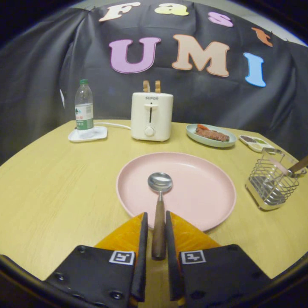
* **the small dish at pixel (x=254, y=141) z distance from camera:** 520mm
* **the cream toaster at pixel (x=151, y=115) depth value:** 383mm
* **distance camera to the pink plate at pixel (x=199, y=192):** 227mm
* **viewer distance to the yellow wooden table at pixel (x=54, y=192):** 204mm
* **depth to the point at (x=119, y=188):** 200mm
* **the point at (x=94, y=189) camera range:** 228mm
